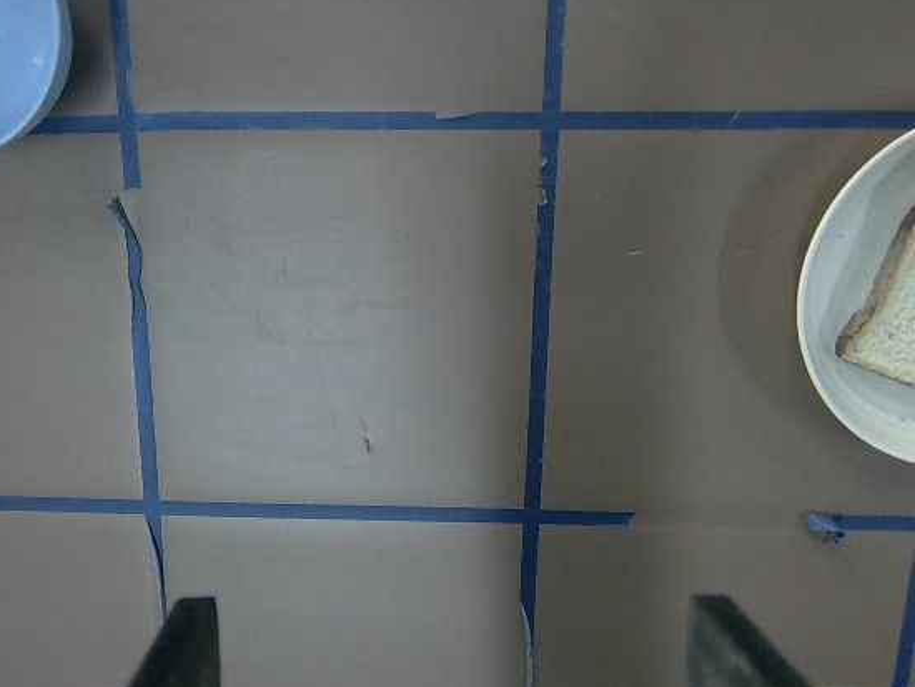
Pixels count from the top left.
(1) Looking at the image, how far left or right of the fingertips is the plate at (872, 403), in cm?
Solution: right 26.7
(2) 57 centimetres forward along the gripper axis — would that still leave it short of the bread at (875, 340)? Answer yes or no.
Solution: no
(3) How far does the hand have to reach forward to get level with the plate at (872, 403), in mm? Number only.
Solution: 289
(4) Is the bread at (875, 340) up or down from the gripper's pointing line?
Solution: up
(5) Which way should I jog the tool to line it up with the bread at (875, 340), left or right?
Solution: right
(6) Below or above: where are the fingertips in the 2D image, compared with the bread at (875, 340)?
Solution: below
